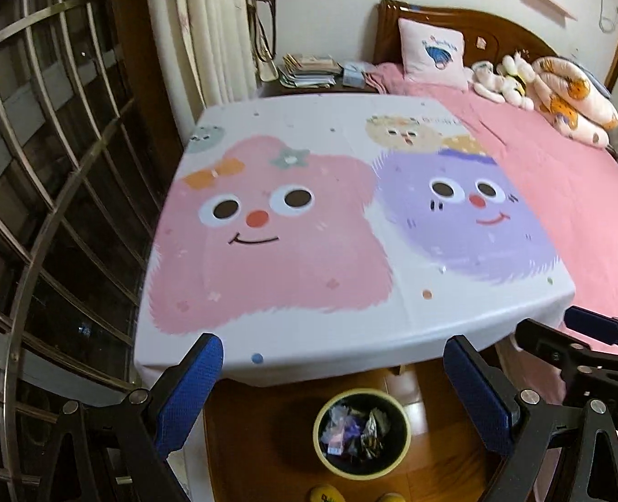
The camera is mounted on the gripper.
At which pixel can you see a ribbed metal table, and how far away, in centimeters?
no ribbed metal table in view
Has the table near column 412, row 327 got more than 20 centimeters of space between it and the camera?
yes
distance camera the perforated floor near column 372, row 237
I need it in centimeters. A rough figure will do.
not found
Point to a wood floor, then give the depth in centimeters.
column 266, row 450, 75 centimeters
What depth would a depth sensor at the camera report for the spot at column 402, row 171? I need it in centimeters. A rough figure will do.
48
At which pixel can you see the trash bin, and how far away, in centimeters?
column 361, row 433, 67 centimeters
